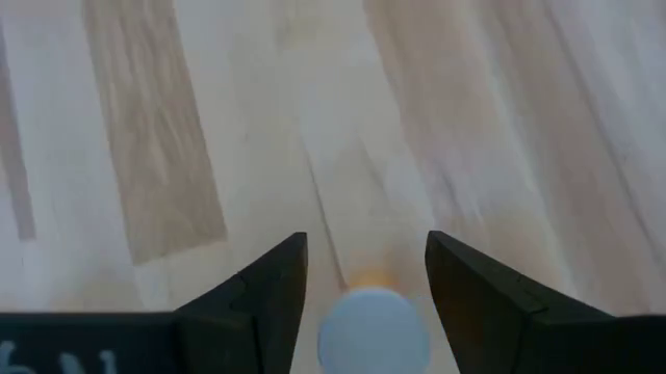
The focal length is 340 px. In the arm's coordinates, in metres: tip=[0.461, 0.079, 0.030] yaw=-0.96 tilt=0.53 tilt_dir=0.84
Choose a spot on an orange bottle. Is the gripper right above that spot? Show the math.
Orange bottle: pixel (372, 324)
Spot straight below the gripper: (373, 245)
Offset right in the image ≈ 0.000 m
Offset up in the image ≈ -0.019 m
Image right, in the arm's axes = (cos(yaw), sin(yaw)) = (cos(-0.96), sin(-0.96)) = (0.574, -0.819)
Image up, in the arm's axes = (-sin(yaw), cos(yaw)) = (0.819, 0.574)
Move = offset right × image right + offset up × image up = 0.000 × (0.574, -0.819) + (-0.019) × (0.819, 0.574) = (-0.016, -0.011) m
Target = tip + move = (0.461, 0.079) + (-0.016, -0.011) = (0.445, 0.068) m
Length of the move = √((-0.016)² + (-0.011)²) = 0.019 m
Lined up (within 0.02 m)? 0.019 < 0.02, so yes
